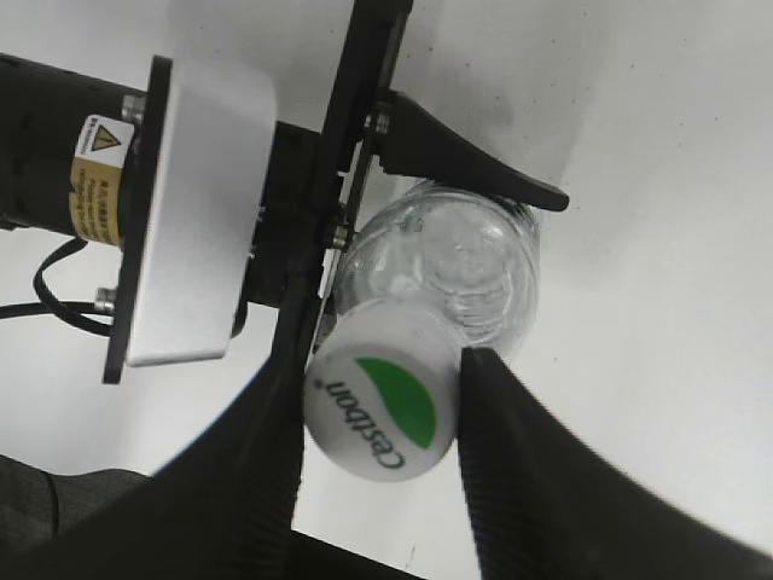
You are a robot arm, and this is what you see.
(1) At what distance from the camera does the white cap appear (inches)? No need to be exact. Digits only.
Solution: 5
